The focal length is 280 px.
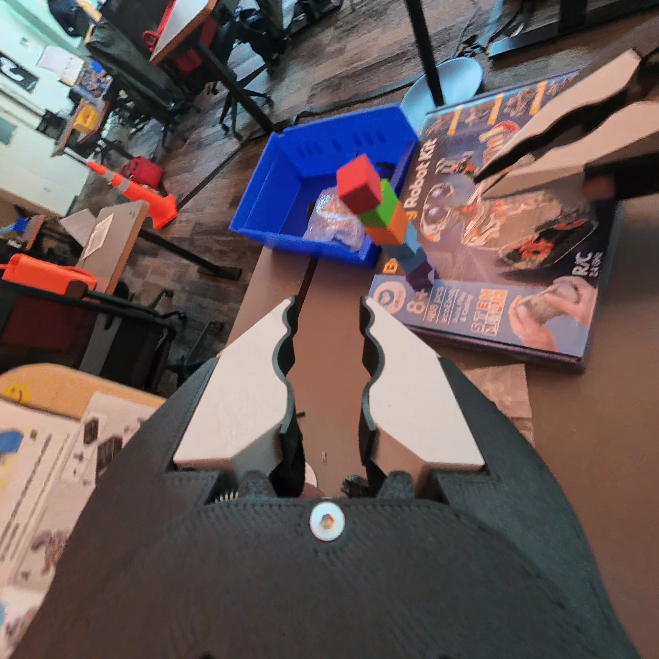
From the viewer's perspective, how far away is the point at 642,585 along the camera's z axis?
0.22 metres

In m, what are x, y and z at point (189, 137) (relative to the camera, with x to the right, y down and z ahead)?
(-1.647, -2.252, 3.248)

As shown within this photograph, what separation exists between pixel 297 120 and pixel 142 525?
2530mm

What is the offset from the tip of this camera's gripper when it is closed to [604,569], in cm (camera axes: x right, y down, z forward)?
(23.1, 21.7, 8.1)

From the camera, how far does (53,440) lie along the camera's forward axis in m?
0.27

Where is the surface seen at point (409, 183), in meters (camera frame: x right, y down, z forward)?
(0.111, -0.202, 0.382)

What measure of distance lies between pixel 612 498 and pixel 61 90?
7663 mm

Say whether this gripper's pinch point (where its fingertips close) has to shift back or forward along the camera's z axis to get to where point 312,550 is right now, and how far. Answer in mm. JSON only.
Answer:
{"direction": "back", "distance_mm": 106}

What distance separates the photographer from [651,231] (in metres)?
0.27

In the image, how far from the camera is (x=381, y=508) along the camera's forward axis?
51 mm

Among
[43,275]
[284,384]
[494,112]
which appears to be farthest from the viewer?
[43,275]

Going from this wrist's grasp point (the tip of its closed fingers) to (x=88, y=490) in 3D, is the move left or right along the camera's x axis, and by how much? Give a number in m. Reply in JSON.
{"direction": "left", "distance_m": 0.234}

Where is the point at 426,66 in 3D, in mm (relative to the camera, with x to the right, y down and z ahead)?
(412, -1112, 1171)

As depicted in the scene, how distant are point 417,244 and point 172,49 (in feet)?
8.30

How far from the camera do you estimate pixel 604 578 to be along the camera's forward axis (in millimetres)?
231

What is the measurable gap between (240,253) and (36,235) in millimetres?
2451

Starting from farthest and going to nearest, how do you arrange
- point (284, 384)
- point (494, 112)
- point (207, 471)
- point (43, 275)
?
point (43, 275) → point (494, 112) → point (284, 384) → point (207, 471)

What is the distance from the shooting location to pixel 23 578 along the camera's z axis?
0.26 meters

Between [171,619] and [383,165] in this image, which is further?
[383,165]

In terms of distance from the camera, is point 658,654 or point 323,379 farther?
point 323,379

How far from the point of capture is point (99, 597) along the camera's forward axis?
0.135 ft

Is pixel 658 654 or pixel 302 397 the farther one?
pixel 302 397

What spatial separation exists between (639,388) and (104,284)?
1.74 meters

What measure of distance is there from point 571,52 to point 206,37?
2254 mm

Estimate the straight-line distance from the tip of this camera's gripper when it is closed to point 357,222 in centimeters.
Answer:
33.1

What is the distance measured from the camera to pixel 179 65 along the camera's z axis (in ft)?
6.65

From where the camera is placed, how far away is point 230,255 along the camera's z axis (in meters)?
2.07
